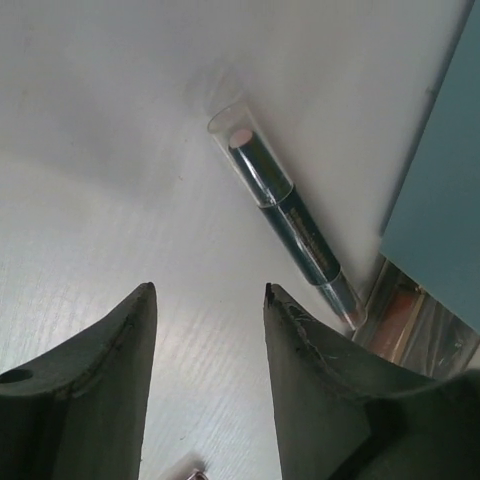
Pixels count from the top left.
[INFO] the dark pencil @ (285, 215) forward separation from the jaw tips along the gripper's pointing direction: 4 cm
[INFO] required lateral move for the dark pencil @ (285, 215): right
